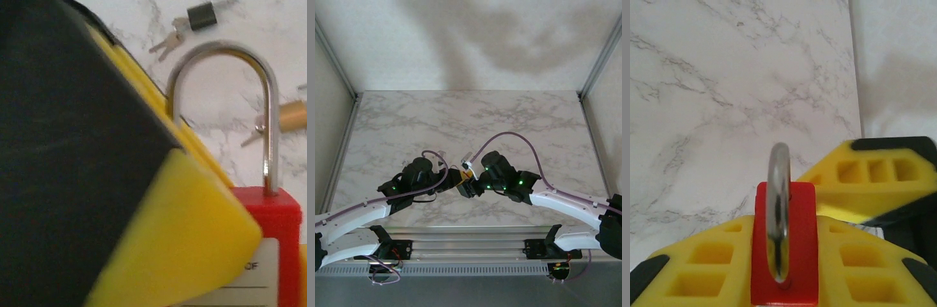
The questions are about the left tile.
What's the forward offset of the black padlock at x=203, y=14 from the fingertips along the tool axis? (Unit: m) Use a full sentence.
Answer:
The approach-axis offset between the TCP and the black padlock at x=203, y=14 is 0.294 m.
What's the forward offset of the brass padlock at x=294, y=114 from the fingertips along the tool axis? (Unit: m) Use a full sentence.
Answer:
The approach-axis offset between the TCP and the brass padlock at x=294, y=114 is 0.180 m.
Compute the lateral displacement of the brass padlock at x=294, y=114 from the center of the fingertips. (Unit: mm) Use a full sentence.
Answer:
Centering the tool tip on the brass padlock at x=294, y=114 calls for a sideways translation of 81 mm right.
